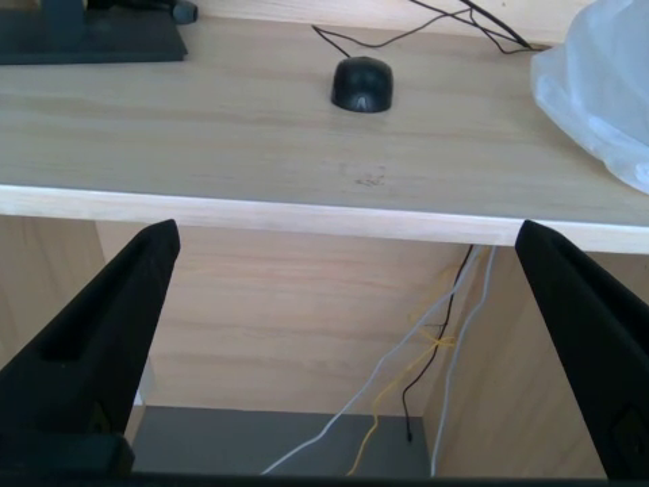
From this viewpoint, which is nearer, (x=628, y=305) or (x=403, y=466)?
(x=628, y=305)

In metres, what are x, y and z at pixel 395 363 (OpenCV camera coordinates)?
(0.165, 0.282, 1.034)

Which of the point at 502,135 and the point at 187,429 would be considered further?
the point at 187,429

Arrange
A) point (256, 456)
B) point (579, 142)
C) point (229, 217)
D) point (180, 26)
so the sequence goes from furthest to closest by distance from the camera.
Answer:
point (256, 456), point (180, 26), point (579, 142), point (229, 217)

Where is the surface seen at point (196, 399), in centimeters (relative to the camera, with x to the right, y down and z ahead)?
(-33.7, 41.1, 114.5)

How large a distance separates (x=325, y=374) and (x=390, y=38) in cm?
77.0

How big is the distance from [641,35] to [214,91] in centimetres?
32.0

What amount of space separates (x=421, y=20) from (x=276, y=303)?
590mm

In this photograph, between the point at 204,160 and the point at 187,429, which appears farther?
the point at 187,429

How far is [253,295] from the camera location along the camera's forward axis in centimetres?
92.3

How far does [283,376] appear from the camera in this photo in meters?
1.083

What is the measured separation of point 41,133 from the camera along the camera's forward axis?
0.953ft

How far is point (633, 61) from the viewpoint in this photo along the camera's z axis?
296mm

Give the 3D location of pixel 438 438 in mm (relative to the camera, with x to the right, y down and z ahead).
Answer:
(272, 468, 1049)

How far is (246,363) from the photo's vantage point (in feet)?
3.452

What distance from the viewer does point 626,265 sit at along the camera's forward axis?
503 mm

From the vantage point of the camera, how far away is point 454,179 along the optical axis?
282mm

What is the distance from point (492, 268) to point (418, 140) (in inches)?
21.59

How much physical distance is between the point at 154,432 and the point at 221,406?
171 millimetres

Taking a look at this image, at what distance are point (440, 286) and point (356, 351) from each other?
0.259 m

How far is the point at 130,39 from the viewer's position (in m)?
0.459

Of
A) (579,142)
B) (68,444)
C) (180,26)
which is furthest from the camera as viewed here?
(180,26)

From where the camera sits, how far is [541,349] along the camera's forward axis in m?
0.663
